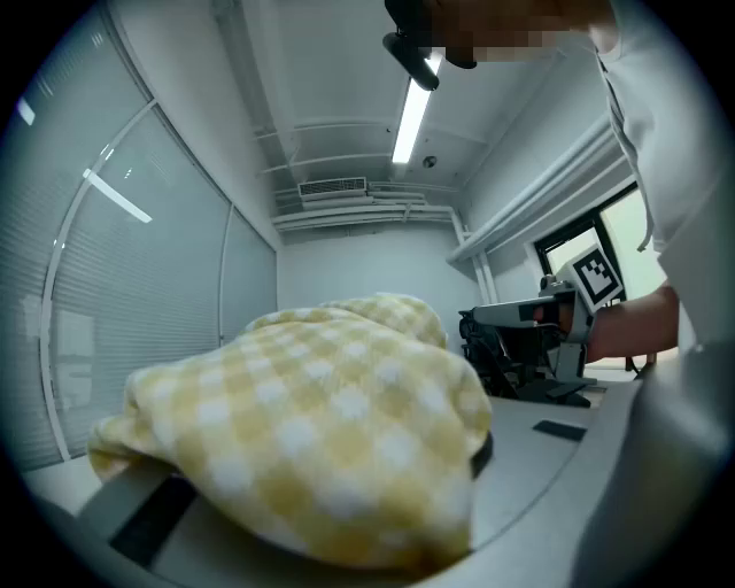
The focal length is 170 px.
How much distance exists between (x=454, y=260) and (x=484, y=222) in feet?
2.428

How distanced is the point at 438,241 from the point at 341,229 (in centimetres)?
163.6

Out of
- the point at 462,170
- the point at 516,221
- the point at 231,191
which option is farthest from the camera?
the point at 462,170

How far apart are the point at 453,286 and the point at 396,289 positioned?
37.39 inches

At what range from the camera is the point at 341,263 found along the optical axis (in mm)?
2523

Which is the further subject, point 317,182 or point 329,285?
point 329,285

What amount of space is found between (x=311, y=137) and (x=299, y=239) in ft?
4.787

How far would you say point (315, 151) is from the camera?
186.5 centimetres

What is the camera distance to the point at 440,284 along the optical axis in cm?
260.9

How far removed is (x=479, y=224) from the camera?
220.9cm

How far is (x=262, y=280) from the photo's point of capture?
5.787 feet

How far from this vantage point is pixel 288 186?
2324 mm

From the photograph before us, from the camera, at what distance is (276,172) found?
2.033 m

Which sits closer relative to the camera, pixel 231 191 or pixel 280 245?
pixel 231 191

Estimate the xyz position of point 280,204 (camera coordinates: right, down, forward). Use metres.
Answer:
(-1.312, -1.320, 2.288)

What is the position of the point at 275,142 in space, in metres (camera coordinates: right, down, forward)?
(-1.169, -1.884, 1.618)

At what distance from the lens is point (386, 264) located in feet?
8.503

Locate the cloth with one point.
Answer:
[333,425]
